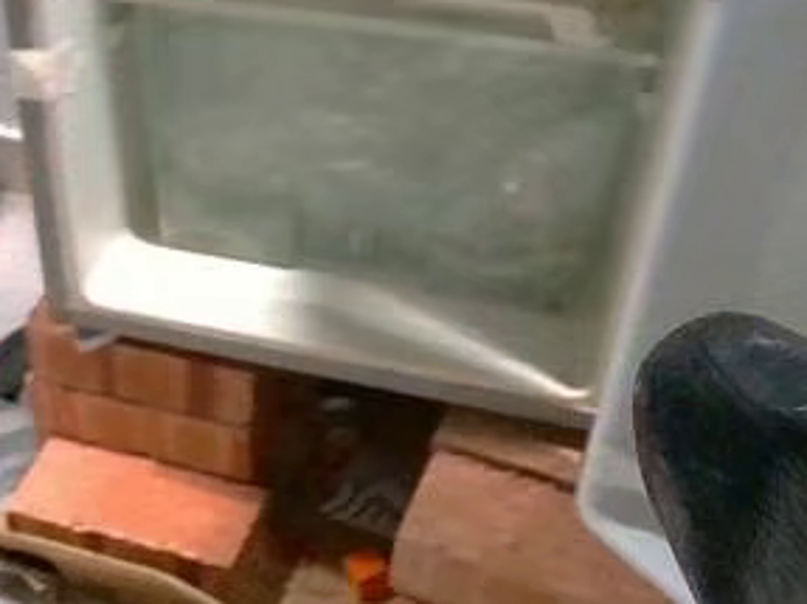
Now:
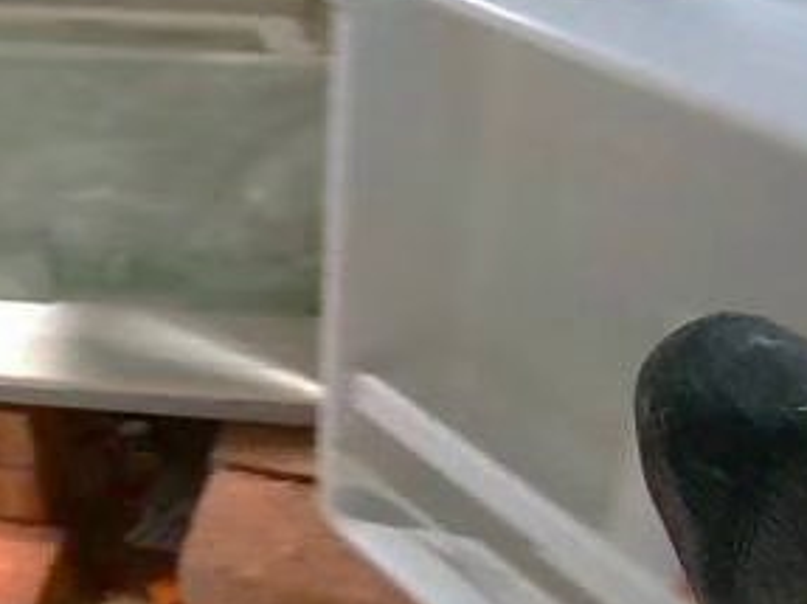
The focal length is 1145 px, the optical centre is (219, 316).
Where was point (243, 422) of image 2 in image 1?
[468, 408]
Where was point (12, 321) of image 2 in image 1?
[251, 281]
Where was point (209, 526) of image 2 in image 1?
[427, 504]
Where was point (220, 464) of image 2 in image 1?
[442, 446]
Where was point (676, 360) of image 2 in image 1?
on the gripper
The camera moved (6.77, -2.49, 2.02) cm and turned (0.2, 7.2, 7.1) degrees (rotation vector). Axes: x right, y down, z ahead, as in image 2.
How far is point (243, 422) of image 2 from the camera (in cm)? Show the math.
In image 1: (468, 408)
Lens distortion: small
Without the rotation = (468, 408) rotated by (-0.2, -7.2, -7.1) degrees = (330, 388)
Shift in x = 330 − 243 = 87 px
Pixels from centre = 330 − 219 = 111 px
Depth = (focal length × move right − pixels from centre × move ahead) ÷ shift = (1145 × 6.77 − 111 × 2.02) ÷ 87 = (7751.65 − 224.22) ÷ 87 = 7527.43 ÷ 87 = 86.5 cm
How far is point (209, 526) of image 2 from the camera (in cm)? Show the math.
In image 1: (427, 504)
Lens distortion: small
Without the rotation = (427, 504) rotated by (-0.2, -7.2, -7.1) degrees = (303, 487)
Shift in x = 303 − 209 = 94 px
Pixels from centre = 303 − 219 = 84 px
Depth = (focal length × move right − pixels from centre × move ahead) ÷ shift = (1145 × 6.77 − 84 × 2.02) ÷ 94 = (7751.65 − 169.68) ÷ 94 = 7581.97 ÷ 94 = 80.7 cm
